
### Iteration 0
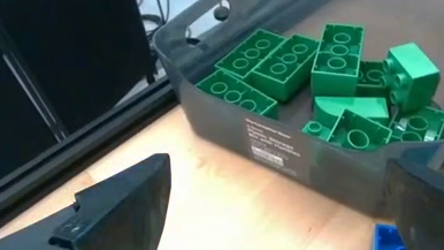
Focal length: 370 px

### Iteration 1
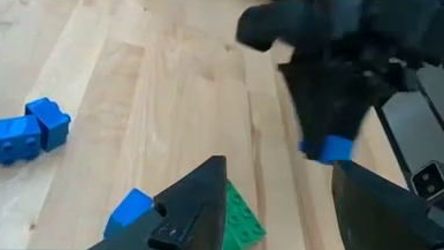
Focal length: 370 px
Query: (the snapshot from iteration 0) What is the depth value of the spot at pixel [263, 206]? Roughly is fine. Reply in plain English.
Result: The depth is 10 inches.
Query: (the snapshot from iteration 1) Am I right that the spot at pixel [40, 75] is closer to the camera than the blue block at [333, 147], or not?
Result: Nope.
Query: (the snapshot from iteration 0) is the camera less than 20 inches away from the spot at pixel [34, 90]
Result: Nope.
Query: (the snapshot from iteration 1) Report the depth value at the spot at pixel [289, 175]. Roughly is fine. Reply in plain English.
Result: Somewhere near 17 inches.
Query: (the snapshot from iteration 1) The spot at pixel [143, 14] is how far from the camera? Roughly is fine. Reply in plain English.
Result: Maybe 21 inches.
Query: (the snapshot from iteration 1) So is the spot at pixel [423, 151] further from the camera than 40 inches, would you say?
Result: Yep.
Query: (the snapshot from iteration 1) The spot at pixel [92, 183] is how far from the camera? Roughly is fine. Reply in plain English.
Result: The camera is 13 inches from the spot at pixel [92, 183].
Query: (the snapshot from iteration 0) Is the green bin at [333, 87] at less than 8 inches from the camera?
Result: Nope.
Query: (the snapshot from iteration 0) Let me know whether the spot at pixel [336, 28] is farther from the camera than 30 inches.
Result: Nope.
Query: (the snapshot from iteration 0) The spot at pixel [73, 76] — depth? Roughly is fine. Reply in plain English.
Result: Approximately 54 inches.
